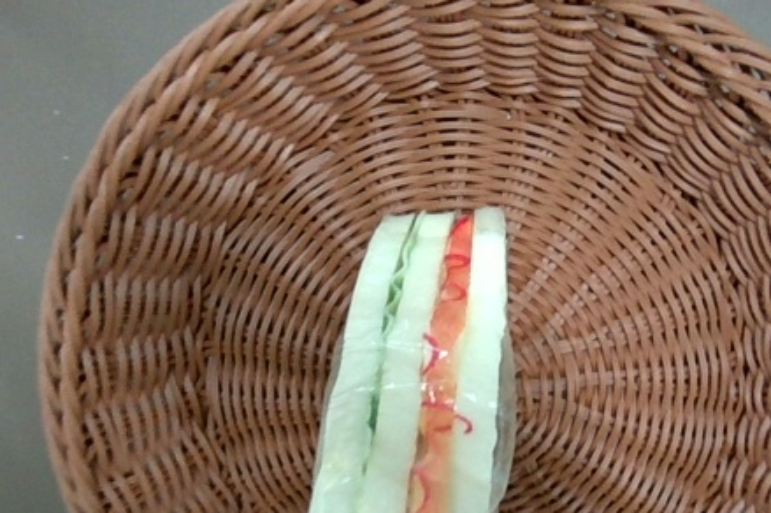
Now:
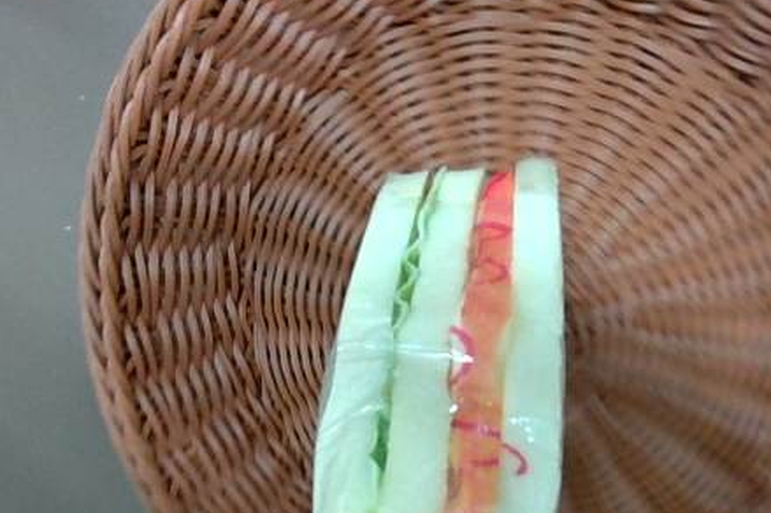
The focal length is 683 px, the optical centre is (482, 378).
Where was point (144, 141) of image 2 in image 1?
[135, 174]
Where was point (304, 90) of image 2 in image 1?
[293, 145]
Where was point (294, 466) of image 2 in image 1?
[231, 500]
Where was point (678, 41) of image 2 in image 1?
[638, 159]
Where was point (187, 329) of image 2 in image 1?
[143, 356]
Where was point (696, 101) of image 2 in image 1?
[647, 211]
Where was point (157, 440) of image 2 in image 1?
[99, 464]
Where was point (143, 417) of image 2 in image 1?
[88, 440]
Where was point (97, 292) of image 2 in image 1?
[59, 311]
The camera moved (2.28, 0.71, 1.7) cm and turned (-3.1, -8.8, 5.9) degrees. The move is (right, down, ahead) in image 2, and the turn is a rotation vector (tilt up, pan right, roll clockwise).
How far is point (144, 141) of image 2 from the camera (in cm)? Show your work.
Same point in image 1: (135, 174)
Lens distortion: small
With the camera's turn undone = (135, 174) rotated by (3.1, 8.8, -5.9) degrees = (234, 178)
Parallax in x = 234 - 144 = 90 px
Pixels from centre = 234 - 482 = -248 px
Depth = (focal length * move right - pixels from centre * move ahead) / parallax = (683 * 2.28 - (-248) * 1.7) / 90 = (1557.24 - (-421.6)) / 90 = 1978.84 / 90 = 22.0 cm
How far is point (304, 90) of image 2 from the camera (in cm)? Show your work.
Same point in image 1: (293, 145)
Lens distortion: small
With the camera's turn undone = (293, 145) rotated by (3.1, 8.8, -5.9) degrees = (375, 127)
Parallax in x = 375 - 304 = 71 px
Pixels from centre = 375 - 482 = -107 px
Depth = (focal length * move right - pixels from centre * move ahead) / parallax = (683 * 2.28 - (-107) * 1.7) / 71 = (1557.24 - (-181.9)) / 71 = 1739.14 / 71 = 24.5 cm
